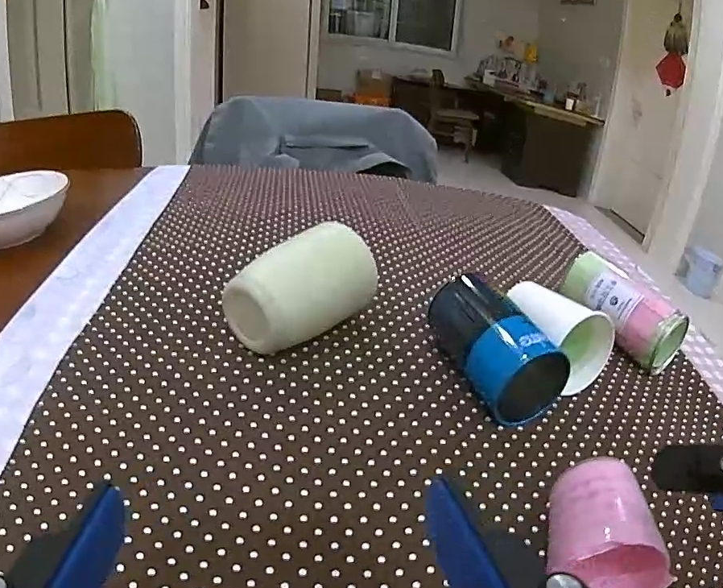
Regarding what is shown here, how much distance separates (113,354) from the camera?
1.107 ft

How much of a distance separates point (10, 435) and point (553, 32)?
5.52 metres

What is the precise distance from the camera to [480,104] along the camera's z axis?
4.65 m

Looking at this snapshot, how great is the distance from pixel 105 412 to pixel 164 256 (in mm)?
235

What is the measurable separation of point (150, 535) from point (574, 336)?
1.118 feet

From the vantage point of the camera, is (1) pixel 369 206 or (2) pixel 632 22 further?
(2) pixel 632 22

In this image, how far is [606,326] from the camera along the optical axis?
0.37m

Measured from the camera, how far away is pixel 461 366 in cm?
35.8

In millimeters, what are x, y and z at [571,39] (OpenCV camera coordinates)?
(2137, -2520, 4094)

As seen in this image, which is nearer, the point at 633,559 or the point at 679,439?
the point at 633,559

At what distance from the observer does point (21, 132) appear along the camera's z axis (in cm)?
83.0

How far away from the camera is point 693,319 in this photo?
2.45m

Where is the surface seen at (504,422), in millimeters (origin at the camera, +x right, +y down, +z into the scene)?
(103, 87, 333)

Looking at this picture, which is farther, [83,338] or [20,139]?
[20,139]

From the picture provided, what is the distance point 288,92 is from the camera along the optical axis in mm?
3735

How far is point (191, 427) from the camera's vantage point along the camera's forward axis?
11.37 inches

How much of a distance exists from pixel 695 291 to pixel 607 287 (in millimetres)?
3080

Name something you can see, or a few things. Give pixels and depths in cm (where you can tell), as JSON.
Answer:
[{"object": "bowl", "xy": [4, 209]}, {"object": "pink cup", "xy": [601, 532], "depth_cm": 20.2}]
